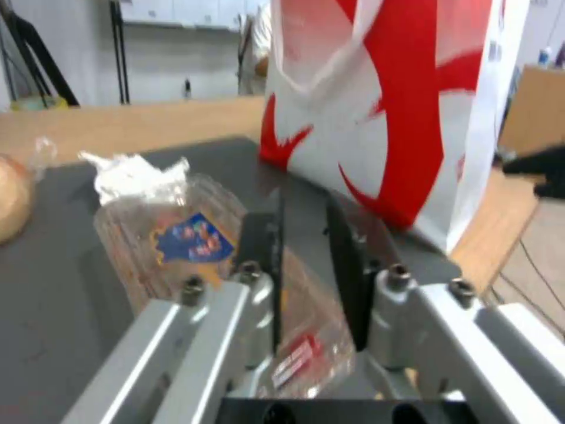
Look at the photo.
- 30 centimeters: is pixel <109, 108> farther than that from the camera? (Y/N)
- Y
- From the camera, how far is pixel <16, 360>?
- Looks like 16.8 centimeters.
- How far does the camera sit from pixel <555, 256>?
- It's about 177.6 centimeters away.
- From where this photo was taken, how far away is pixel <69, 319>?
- Roughly 19.3 centimeters.
